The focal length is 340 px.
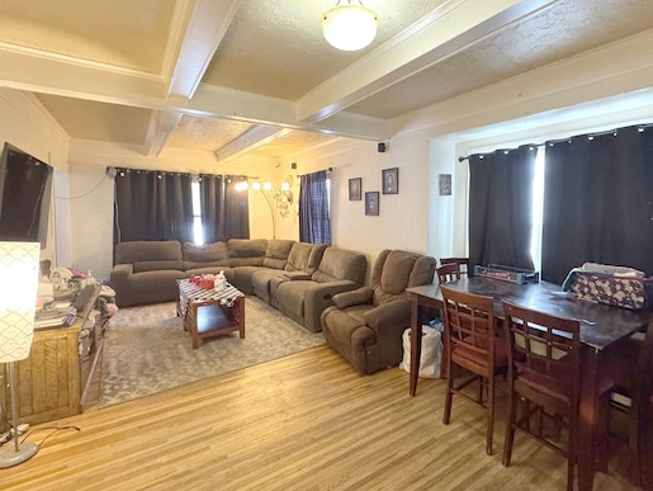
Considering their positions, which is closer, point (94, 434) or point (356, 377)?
point (94, 434)

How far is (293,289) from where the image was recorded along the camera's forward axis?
435cm

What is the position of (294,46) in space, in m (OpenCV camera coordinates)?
(-0.20, -1.32, 2.17)

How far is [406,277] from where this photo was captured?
3515 millimetres

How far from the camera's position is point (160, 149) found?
5.04m

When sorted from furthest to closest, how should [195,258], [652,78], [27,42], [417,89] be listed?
[195,258], [417,89], [27,42], [652,78]

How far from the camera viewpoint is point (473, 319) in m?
2.02

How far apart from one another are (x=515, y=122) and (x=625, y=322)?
5.86 feet

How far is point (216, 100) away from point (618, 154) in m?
3.25

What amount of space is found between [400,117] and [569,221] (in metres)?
2.11

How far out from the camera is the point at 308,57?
2.33 meters

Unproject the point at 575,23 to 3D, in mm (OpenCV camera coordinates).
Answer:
(1455, -1299, 1776)

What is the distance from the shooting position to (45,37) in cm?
221

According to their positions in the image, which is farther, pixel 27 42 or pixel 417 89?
pixel 417 89

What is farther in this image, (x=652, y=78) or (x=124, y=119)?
(x=124, y=119)

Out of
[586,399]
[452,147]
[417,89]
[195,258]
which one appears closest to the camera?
[586,399]

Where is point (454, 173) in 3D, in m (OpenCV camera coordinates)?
(1.50, -0.85, 3.76)

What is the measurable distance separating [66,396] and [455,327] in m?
2.73

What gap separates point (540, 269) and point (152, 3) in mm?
3443

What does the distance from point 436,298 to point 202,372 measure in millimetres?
2168

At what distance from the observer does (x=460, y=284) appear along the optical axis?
8.99ft

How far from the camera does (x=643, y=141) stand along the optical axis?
217 centimetres

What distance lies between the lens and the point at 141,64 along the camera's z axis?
2542mm
